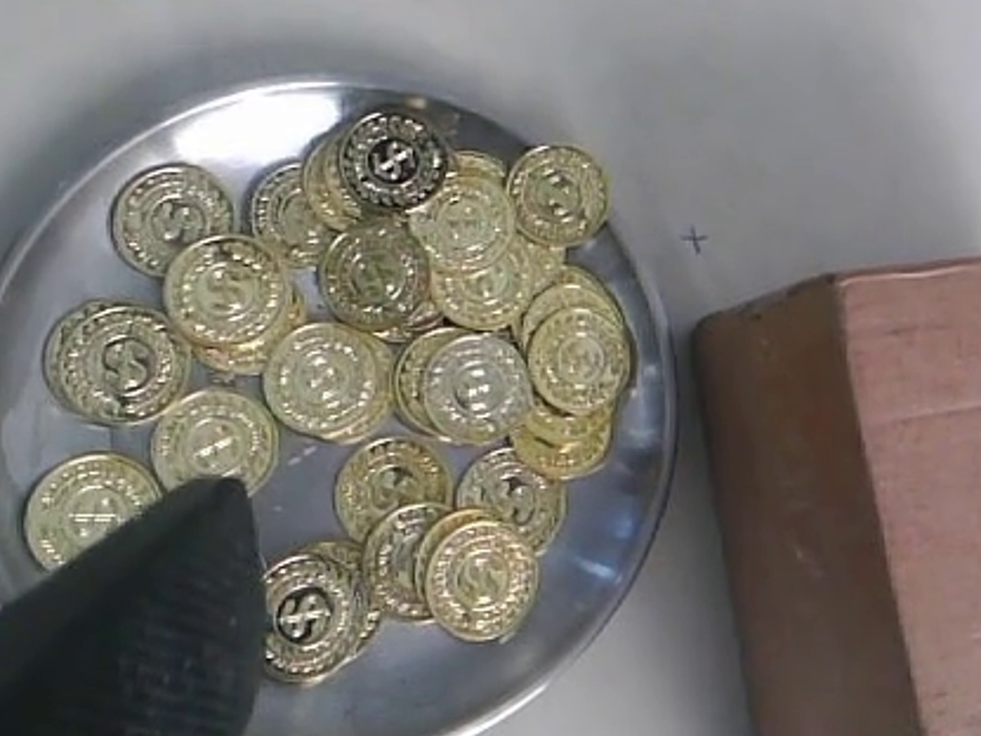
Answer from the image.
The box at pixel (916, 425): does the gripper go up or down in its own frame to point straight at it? Shift down.
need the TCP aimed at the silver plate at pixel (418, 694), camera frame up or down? Down, as the camera sees it.
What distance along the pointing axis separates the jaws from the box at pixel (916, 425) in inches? About 6.4 inches, forward only.
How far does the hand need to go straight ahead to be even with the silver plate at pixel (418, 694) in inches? Approx. 6.6 inches.
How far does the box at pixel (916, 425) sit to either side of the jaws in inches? Something like 2.6 inches right.
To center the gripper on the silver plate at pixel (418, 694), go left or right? Left, judging by the image.
